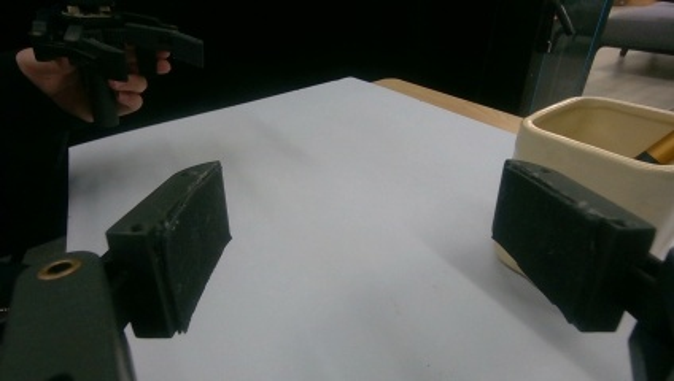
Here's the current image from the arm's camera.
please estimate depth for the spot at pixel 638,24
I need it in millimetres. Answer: 2314 millimetres
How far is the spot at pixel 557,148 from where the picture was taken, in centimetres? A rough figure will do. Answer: 19 centimetres
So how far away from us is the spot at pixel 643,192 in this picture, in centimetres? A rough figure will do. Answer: 16 centimetres
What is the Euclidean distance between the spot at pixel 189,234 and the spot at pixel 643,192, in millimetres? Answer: 198 millimetres
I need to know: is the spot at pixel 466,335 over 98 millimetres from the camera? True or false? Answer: true
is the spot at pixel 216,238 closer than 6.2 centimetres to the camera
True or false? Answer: false
